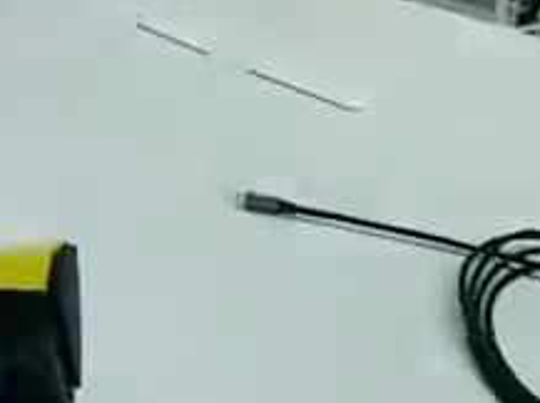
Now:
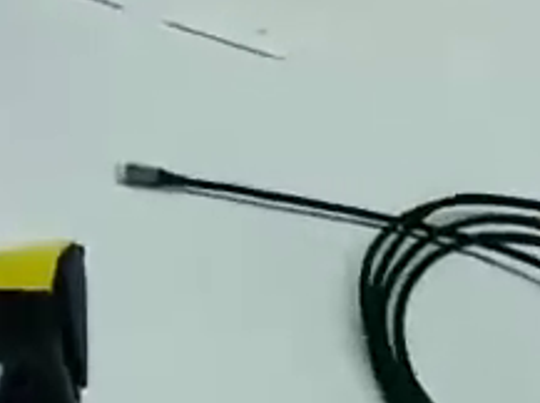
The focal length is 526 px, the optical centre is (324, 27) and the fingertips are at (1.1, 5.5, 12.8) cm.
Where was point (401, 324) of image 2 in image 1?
[491, 330]
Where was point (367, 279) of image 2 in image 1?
[463, 294]
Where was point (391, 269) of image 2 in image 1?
[479, 287]
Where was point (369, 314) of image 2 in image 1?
[469, 321]
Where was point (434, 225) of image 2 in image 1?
[506, 253]
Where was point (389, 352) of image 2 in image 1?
[488, 351]
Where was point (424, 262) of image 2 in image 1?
[500, 283]
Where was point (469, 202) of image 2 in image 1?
[533, 237]
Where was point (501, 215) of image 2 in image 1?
out of view
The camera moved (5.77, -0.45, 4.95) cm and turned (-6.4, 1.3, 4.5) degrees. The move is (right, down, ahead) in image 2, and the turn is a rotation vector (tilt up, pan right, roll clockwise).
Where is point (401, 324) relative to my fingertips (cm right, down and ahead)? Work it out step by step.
Same point in image 1: (491, 330)
Lens distortion: too large to triangulate
Depth by eye: about 18.6 cm
Right of the camera: about 3.1 cm
Down from the camera: about 12.0 cm
Offset = (right, down, depth) - fingertips = (3.1, 12.0, 18.6) - (1.1, 5.5, 12.8) = (2.0, 6.5, 5.8) cm
Would closing now pinch that exact spot? no
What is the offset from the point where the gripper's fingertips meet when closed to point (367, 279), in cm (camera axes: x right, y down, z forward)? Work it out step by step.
Same point in image 1: (463, 294)
Lens distortion: too large to triangulate
Depth by eye: about 20.4 cm
Right of the camera: about 1.8 cm
Down from the camera: about 10.7 cm
Offset = (right, down, depth) - fingertips = (1.8, 10.7, 20.4) - (1.1, 5.5, 12.8) = (0.7, 5.2, 7.6) cm
Would closing now pinch that exact spot? no
